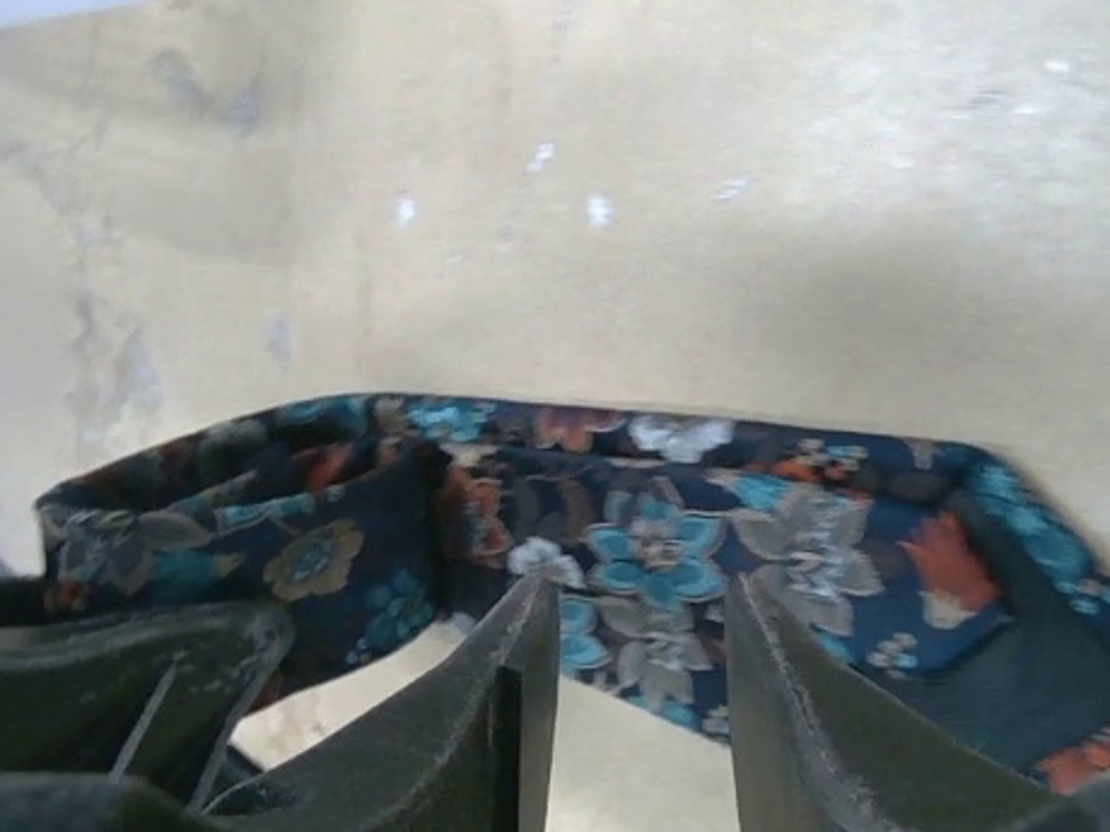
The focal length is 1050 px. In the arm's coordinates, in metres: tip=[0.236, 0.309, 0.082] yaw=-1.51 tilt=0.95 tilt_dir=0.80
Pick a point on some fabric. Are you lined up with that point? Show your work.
Fabric: at (365, 510)
Where the gripper would land, going straight down: (863, 516)
Offset right in the image: about -0.122 m
Offset up in the image: about -0.017 m
Image right, in the arm's axes = (cos(yaw), sin(yaw)) = (cos(-1.51), sin(-1.51)) = (0.061, -0.998)
Image up, in the arm's axes = (-sin(yaw), cos(yaw)) = (0.998, 0.061)
Move = offset right * image right + offset up * image up = -0.122 * (0.061, -0.998) + (-0.017) * (0.998, 0.061) = (-0.024, 0.121) m
Target = tip + move = (0.236, 0.309) + (-0.024, 0.121) = (0.212, 0.430) m
Distance to move = sqrt((-0.024)^2 + 0.121^2) = 0.123 m
Lined up (within 0.02 m)? 0.123 >= 0.02, so no
